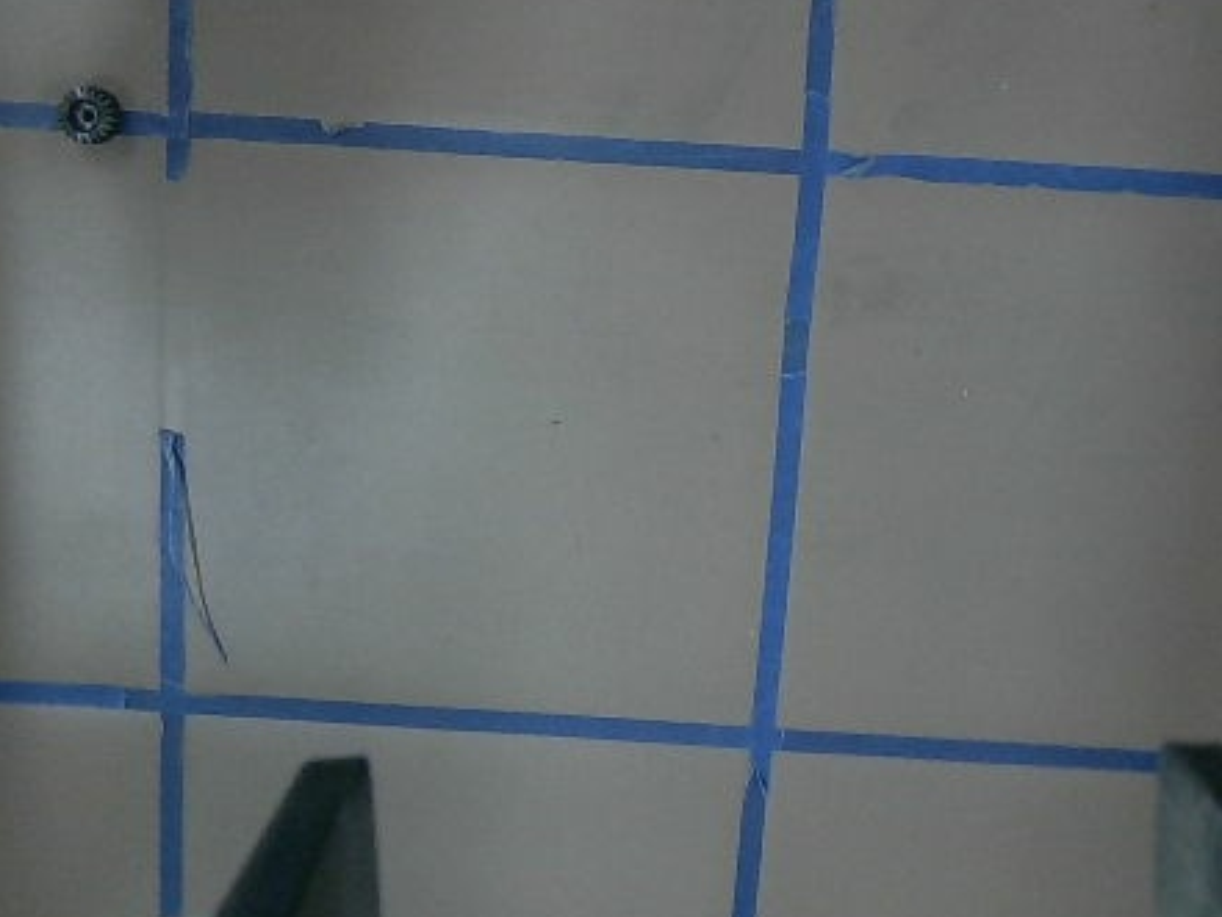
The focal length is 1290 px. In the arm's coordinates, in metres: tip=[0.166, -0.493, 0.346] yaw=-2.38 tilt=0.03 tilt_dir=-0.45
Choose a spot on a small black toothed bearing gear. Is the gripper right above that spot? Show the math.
Small black toothed bearing gear: pixel (87, 109)
Where the gripper would land: (703, 382)
Gap right in the image ~ -0.235 m
Gap up in the image ~ 0.114 m
Image right, in the arm's axes = (cos(yaw), sin(yaw)) = (cos(-2.38), sin(-2.38)) = (-0.724, -0.690)
Image up, in the arm's axes = (-sin(yaw), cos(yaw)) = (0.690, -0.724)
Move = gap right * image right + gap up * image up = -0.235 * (-0.724, -0.690) + 0.114 * (0.690, -0.724) = (0.249, 0.080) m
Target = tip + move = (0.166, -0.493) + (0.249, 0.080) = (0.415, -0.413) m
Length of the move = sqrt(0.249**2 + 0.080**2) = 0.262 m
Lined up (within 0.02 m)? 0.262 >= 0.02, so no
